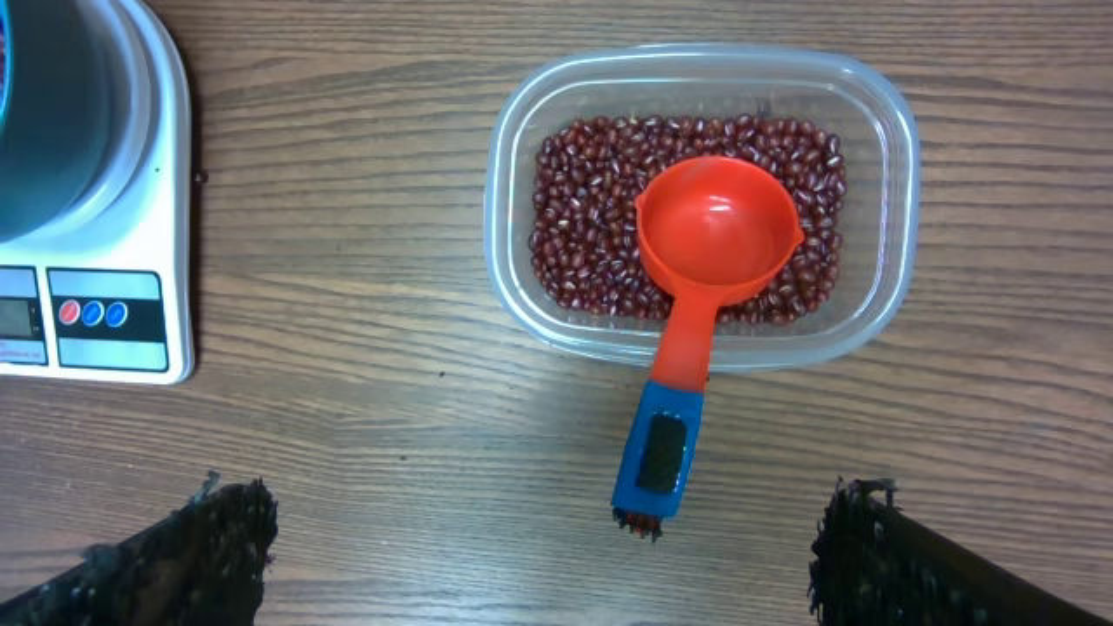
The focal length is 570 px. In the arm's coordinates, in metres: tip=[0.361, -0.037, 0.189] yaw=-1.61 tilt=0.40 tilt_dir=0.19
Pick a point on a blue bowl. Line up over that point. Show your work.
Blue bowl: at (56, 112)
Spot straight below the gripper: (591, 362)
Offset right in the picture ≈ -0.219 m
Offset up in the picture ≈ 0.110 m
Picture right, in the arm's axes = (cos(yaw), sin(yaw)) = (cos(-1.61), sin(-1.61)) = (-0.039, -0.999)
Picture up, in the arm's axes = (-sin(yaw), cos(yaw)) = (0.999, -0.039)
Move = offset right * picture right + offset up * picture up = -0.219 * (-0.039, -0.999) + 0.110 * (0.999, -0.039) = (0.118, 0.214) m
Target = tip + move = (0.361, -0.037) + (0.118, 0.214) = (0.479, 0.177) m
Distance to move = sqrt(0.118^2 + 0.214^2) = 0.244 m
Lined up before the move (within 0.02 m)? 0.244 >= 0.02, so no
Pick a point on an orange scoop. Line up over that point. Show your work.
Orange scoop: at (720, 235)
Spot straight below the gripper: (591, 362)
Offset right in the picture ≈ 0.058 m
Offset up in the picture ≈ 0.061 m
Picture right, in the arm's axes = (cos(yaw), sin(yaw)) = (cos(-1.61), sin(-1.61)) = (-0.039, -0.999)
Picture up, in the arm's axes = (-sin(yaw), cos(yaw)) = (0.999, -0.039)
Move = offset right * picture right + offset up * picture up = 0.058 * (-0.039, -0.999) + 0.061 * (0.999, -0.039) = (0.059, -0.060) m
Target = tip + move = (0.361, -0.037) + (0.059, -0.060) = (0.420, -0.097) m
Distance to move = sqrt(0.059^2 + (-0.060)^2) = 0.084 m
Lined up before the move (within 0.02 m)? 0.084 >= 0.02, so no
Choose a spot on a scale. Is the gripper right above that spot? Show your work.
Scale: at (94, 272)
Spot straight below the gripper: (591, 362)
Offset right in the picture ≈ -0.265 m
Offset up in the picture ≈ 0.046 m
Picture right, in the arm's axes = (cos(yaw), sin(yaw)) = (cos(-1.61), sin(-1.61)) = (-0.039, -0.999)
Picture up, in the arm's axes = (-sin(yaw), cos(yaw)) = (0.999, -0.039)
Move = offset right * picture right + offset up * picture up = -0.265 * (-0.039, -0.999) + 0.046 * (0.999, -0.039) = (0.056, 0.263) m
Target = tip + move = (0.361, -0.037) + (0.056, 0.263) = (0.417, 0.226) m
Distance to move = sqrt(0.056^2 + 0.263^2) = 0.269 m
Lined up (within 0.02 m)? 0.269 >= 0.02, so no
